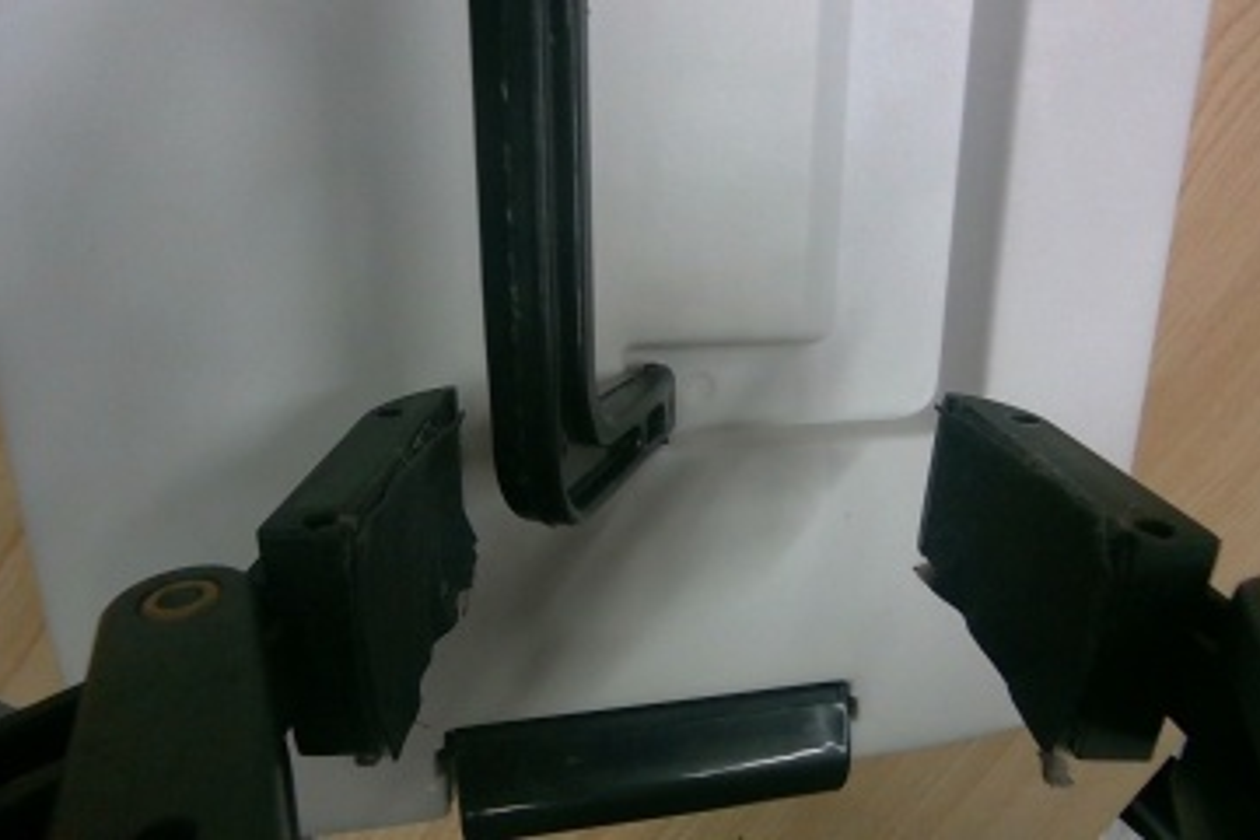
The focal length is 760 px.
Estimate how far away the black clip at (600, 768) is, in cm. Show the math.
Physical span ≈ 6.7 cm
Endpoints: (457, 787), (849, 737)
Apparent span = sqrt((849 - 457)^2 + (787 - 737)^2) = 395 px
Distance = focal length * physical span / apparent span = 760 * 6.7 / 395 = 12.9 cm
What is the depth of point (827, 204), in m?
0.117
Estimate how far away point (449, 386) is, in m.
0.093
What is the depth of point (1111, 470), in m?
0.078
